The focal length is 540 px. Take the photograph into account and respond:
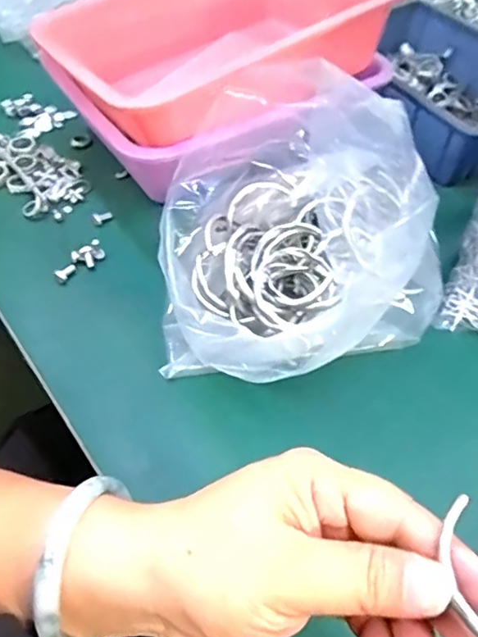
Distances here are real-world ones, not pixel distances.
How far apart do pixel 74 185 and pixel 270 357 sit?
0.310 m

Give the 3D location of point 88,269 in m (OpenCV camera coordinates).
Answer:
(-0.129, -0.042, 0.456)

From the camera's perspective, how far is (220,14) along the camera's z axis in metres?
0.591

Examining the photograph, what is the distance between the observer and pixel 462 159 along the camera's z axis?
1.721 ft

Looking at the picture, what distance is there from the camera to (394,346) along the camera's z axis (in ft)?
1.376

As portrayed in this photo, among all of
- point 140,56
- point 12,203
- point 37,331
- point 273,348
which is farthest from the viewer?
point 140,56

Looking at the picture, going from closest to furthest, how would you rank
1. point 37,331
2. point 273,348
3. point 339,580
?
point 339,580 < point 273,348 < point 37,331

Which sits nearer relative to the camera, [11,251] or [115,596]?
[115,596]

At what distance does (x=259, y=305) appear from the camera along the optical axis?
350 mm

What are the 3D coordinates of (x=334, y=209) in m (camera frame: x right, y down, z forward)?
(0.072, -0.082, 0.401)

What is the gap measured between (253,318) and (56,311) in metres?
0.175

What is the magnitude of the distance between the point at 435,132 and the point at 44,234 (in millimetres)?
386

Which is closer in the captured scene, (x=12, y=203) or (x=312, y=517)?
(x=312, y=517)

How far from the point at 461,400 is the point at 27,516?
31.3 centimetres

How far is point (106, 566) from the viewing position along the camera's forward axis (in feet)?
0.638

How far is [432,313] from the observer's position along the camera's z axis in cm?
44.0

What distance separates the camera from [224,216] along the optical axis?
0.375 metres

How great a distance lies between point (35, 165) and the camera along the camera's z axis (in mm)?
528

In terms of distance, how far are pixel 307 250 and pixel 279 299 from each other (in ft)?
0.163

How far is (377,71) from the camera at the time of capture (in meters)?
0.532

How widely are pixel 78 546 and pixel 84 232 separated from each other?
1.061ft

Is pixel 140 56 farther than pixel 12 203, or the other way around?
pixel 140 56

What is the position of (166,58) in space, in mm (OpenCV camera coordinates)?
(-81, -290, 591)
